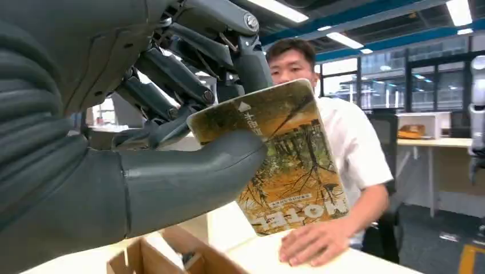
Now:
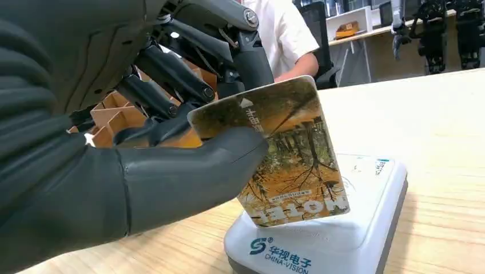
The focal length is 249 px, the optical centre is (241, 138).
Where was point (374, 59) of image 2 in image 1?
[439, 169]
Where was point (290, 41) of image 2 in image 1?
[358, 164]
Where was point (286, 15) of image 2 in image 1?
[359, 135]
